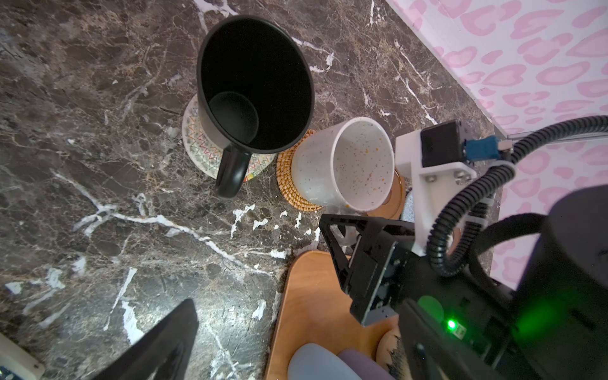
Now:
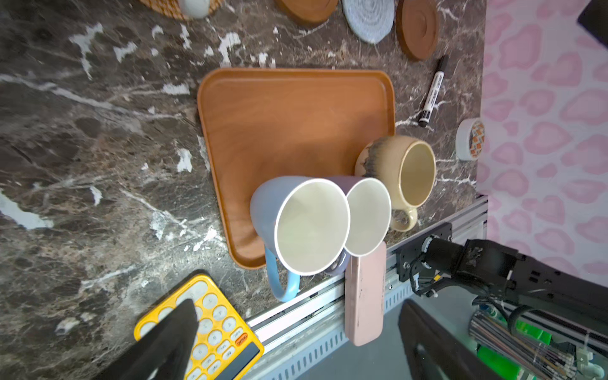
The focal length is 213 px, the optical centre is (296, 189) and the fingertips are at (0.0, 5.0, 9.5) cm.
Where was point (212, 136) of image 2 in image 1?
[290, 293]
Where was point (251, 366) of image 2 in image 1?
out of view
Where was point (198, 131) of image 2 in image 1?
[278, 288]
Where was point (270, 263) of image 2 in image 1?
out of view
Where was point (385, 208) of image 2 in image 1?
out of view
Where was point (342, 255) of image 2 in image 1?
out of view
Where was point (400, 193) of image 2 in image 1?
out of view
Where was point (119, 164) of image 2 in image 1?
[216, 303]
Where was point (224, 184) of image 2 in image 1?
[279, 336]
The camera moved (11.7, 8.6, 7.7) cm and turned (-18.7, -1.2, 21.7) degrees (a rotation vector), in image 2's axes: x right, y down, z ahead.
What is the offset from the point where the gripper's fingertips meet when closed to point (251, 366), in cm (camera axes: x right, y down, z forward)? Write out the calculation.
In image 1: out of view, so can't triangulate
Depth by eye ≈ 27.8 cm
Right of the camera ≈ -5.8 cm
Down from the camera ≈ 21.6 cm
Offset = (right, down, depth) - fingertips = (-5.8, 21.6, 27.8) - (0.0, 5.0, 9.5) = (-5.8, 16.6, 18.3) cm
Between the fingers? no
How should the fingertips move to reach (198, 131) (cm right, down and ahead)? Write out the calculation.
In image 1: (278, 288)
Lens distortion: small
With the camera's turn undone = (278, 288) rotated by (18.7, 1.2, -21.7) degrees = (306, 213)
Parallax in x = 306 - 198 = 108 px
Pixels from centre = 306 - 296 = 10 px
Depth = (focal length × move right - pixels from centre × move ahead) / parallax = (213 × 11.7 - 10 × 7.7) / 108 = (2492.1 - 77) / 108 = 2415.1 / 108 = 22.4 cm
Right of the camera ≈ -10.3 cm
Down from the camera ≈ -5.7 cm
Offset = (right, down, depth) - fingertips = (-10.3, -5.7, 22.4) - (0.0, 5.0, 9.5) = (-10.3, -10.7, 12.9) cm
Between the fingers? no
